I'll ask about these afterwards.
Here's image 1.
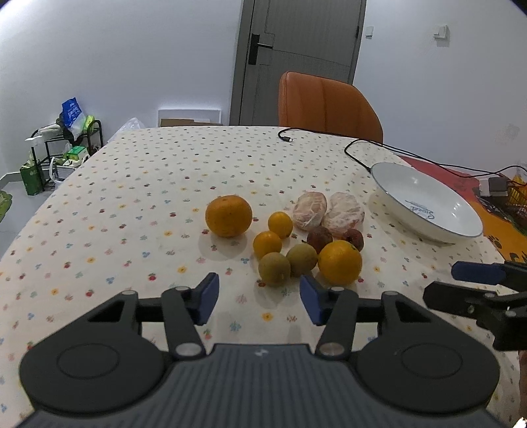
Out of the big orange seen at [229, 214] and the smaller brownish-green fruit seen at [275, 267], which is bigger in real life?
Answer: The big orange
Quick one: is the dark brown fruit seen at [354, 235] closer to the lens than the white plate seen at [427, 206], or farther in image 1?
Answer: Closer
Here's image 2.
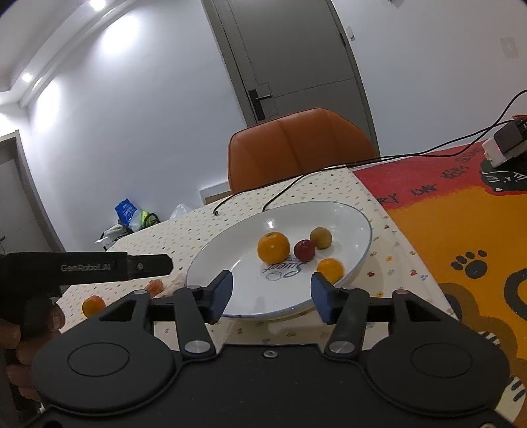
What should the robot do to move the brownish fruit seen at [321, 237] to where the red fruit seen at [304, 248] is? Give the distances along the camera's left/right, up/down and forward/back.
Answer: Left: 20 mm, then down: 13 mm, then back: 7 mm
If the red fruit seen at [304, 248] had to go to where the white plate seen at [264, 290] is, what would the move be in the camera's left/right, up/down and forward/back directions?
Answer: Left: 45 mm, then down: 43 mm, then back: 16 mm
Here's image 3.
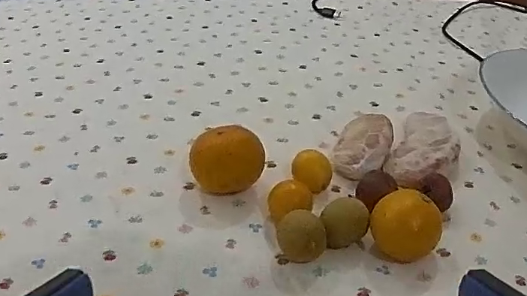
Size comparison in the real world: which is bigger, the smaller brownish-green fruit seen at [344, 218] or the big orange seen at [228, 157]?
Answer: The big orange
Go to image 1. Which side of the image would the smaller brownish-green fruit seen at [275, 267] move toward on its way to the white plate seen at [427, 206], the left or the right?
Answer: Right
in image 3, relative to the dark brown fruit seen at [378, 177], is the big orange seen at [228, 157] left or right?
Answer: Left
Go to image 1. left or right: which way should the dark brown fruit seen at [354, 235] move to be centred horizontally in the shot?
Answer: Left
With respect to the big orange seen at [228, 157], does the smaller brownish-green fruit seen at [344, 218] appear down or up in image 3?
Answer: Down
